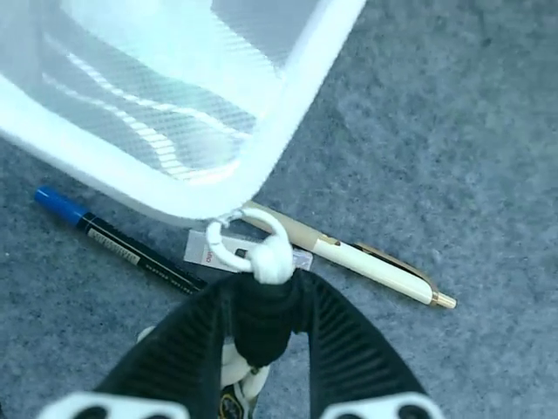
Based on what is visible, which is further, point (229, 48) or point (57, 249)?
point (57, 249)

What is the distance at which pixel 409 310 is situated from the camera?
0.664 feet

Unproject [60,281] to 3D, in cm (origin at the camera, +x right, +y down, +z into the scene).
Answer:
(-11.9, 3.7, 20.5)

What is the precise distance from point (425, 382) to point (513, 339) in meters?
0.051

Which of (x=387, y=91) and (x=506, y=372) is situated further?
(x=506, y=372)

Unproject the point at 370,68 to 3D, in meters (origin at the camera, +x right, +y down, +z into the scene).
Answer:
(0.038, -0.066, 0.185)

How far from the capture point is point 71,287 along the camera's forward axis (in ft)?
0.673

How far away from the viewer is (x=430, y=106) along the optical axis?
0.187m

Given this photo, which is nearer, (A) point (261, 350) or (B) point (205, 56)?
(A) point (261, 350)

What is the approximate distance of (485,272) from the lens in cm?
19.9

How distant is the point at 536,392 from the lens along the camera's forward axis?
8.17 inches

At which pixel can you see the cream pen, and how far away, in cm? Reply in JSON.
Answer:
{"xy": [366, 262], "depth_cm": 19.1}

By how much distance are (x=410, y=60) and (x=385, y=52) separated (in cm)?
1.2

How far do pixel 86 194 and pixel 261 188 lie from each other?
0.087m

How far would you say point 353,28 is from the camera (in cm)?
18.3

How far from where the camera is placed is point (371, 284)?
0.201 metres

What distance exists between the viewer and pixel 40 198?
0.626 ft

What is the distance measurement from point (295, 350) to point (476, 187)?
0.123m
